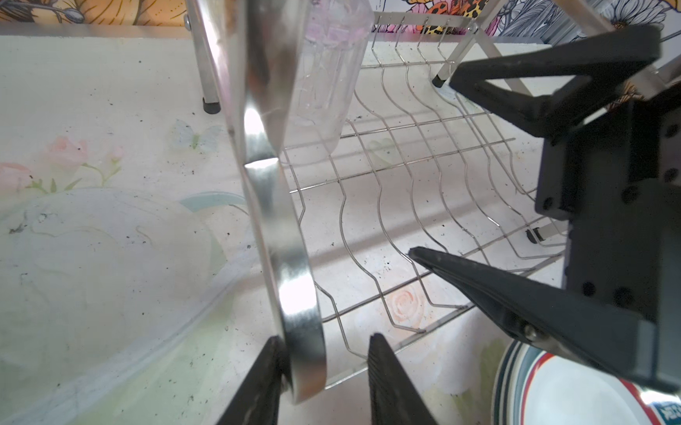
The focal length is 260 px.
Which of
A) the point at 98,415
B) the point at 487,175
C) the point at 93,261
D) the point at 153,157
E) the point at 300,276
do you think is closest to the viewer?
the point at 300,276

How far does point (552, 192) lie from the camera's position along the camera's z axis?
0.158 meters

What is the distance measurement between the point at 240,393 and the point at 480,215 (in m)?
0.307

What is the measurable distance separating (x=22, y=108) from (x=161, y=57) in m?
0.119

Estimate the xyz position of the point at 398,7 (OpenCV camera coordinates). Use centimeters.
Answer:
(8.8, -29.7, 40.0)

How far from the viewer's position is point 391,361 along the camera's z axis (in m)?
0.081

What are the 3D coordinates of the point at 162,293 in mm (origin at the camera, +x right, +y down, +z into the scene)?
(-128, 54, 184)

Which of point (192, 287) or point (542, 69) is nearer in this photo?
point (542, 69)

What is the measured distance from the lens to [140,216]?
0.648 feet

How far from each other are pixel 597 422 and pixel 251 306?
31.7 centimetres

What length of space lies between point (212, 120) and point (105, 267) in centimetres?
14.5

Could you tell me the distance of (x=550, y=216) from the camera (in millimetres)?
162

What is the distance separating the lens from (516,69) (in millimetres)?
133

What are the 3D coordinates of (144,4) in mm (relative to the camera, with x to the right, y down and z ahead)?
(-217, -216, 271)

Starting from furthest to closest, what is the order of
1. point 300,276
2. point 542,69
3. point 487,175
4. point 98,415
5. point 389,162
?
1. point 487,175
2. point 389,162
3. point 98,415
4. point 542,69
5. point 300,276

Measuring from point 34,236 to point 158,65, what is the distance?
17.8cm

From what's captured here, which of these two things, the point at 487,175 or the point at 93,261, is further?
the point at 487,175

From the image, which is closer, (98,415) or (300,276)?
(300,276)

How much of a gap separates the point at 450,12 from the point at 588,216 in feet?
1.479

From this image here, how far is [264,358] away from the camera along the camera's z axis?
80 mm

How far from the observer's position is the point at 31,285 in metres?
0.162

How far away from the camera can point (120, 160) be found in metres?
0.208

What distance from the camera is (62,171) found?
0.629 feet
